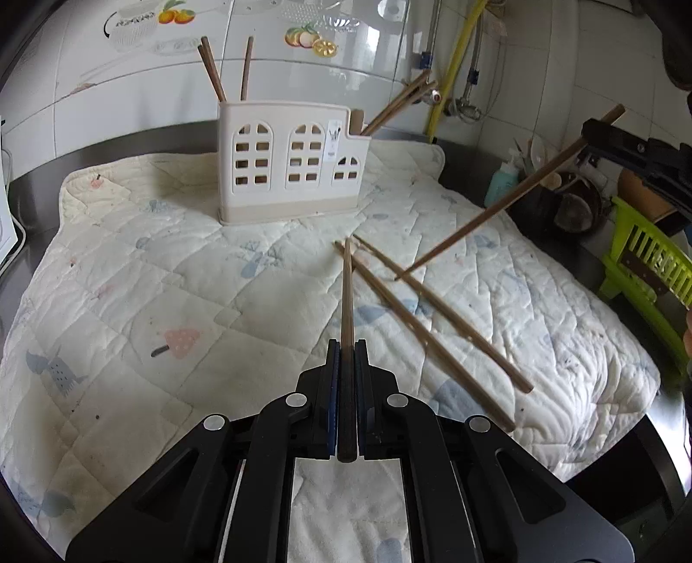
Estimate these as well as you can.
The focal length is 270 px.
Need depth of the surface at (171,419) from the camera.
4.3 in

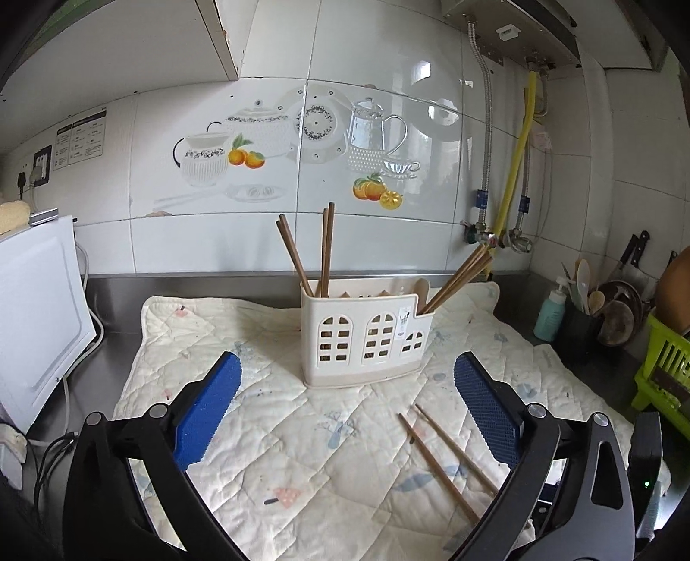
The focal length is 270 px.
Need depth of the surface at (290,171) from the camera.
16.7 in

